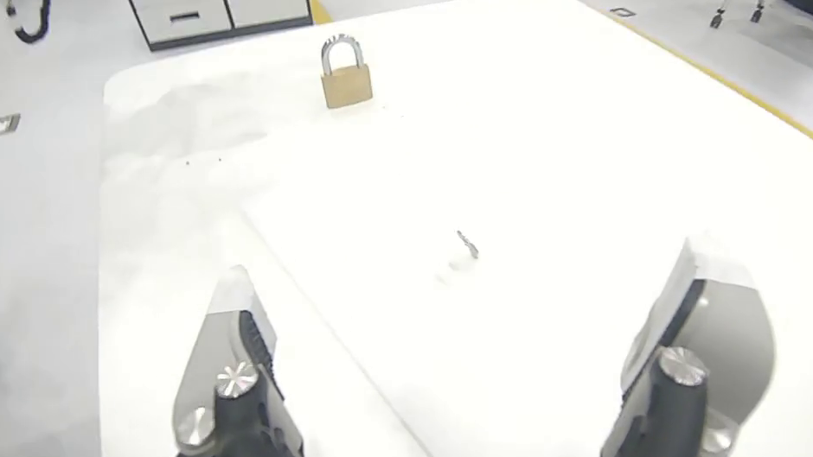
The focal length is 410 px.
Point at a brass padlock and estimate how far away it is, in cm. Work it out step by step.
Pixel: (347, 86)
Edges: (322, 74), (366, 65)
Apparent span = sqrt((366 - 322)^2 + (74 - 65)^2) = 45 px
Real span ≈ 4.1 cm
Distance = focal length * real span / apparent span = 410 * 4.1 / 45 = 37.4 cm
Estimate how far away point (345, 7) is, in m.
2.220
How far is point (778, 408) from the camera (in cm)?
21.5
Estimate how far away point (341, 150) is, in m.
0.353
